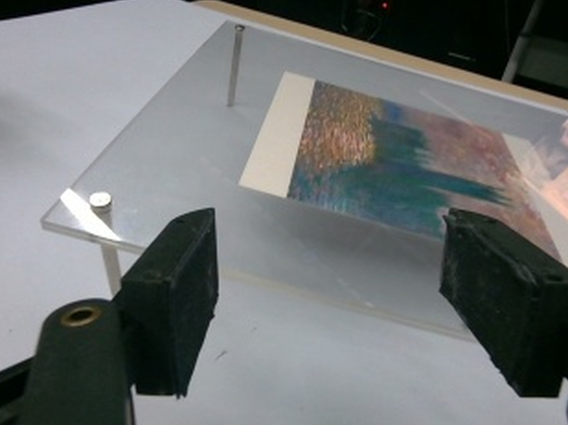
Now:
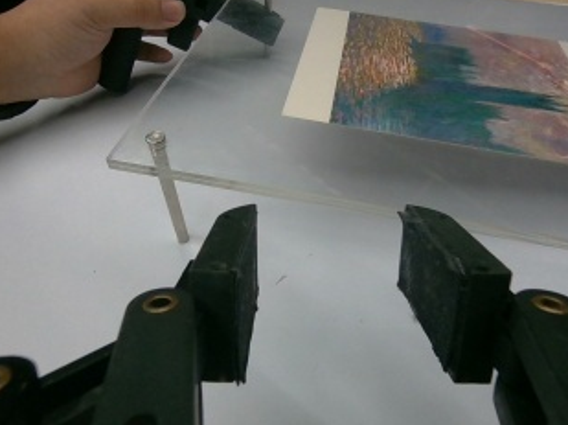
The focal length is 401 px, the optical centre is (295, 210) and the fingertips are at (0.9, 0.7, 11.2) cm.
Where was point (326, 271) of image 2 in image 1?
[270, 349]
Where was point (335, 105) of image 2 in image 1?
[293, 179]
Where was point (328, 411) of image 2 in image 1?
out of view
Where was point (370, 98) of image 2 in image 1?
[328, 174]
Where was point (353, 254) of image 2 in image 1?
[301, 334]
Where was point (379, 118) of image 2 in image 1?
[336, 197]
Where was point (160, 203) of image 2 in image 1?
[100, 273]
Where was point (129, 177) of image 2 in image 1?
[66, 242]
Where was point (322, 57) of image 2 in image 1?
[285, 126]
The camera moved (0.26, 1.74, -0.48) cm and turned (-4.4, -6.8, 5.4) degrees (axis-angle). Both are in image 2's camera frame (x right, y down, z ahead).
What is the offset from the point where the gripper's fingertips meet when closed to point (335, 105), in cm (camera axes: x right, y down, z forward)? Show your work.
Same point in image 1: (293, 179)
Lens distortion: small
With the camera's turn undone = (293, 179) rotated by (4.4, 6.8, -5.4) degrees = (337, 146)
Shift in y = 146 - 105 = 41 px
Pixels from centre = 146 - 210 = -64 px
Depth = (focal length · move down - pixels from centre · move ahead) / shift = (401 · 1.74 - (-64) · (-0.48)) / 41 = (697.74 - 30.72) / 41 = 667.02 / 41 = 16.3 cm
Right of the camera = (x - centre x) · depth / focal length = (335 - 295) · 16.3 / 401 = 1.6 cm
Down from the camera = (y - centre y) · depth / focal length = (105 - 210) · 16.3 / 401 = -4.3 cm
Offset = (right, down, depth) - fingertips = (1.6, -4.3, 16.3) - (0.9, 0.7, 11.2) = (0.7, -5.0, 5.1) cm
Between the fingers? no
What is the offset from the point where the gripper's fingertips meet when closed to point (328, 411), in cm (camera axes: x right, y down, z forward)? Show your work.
Same point in image 1: out of view, so can't triangulate
Estimated depth ≈ 14.8 cm
Right of the camera = (x - centre x) · depth / focal length = (328 - 295) · 14.8 / 401 = 1.2 cm
Down from the camera = (y - centre y) · depth / focal length = (411 - 210) · 14.8 / 401 = 7.4 cm
Offset = (right, down, depth) - fingertips = (1.2, 7.4, 14.8) - (0.9, 0.7, 11.2) = (0.3, 6.7, 3.6) cm
Between the fingers? no
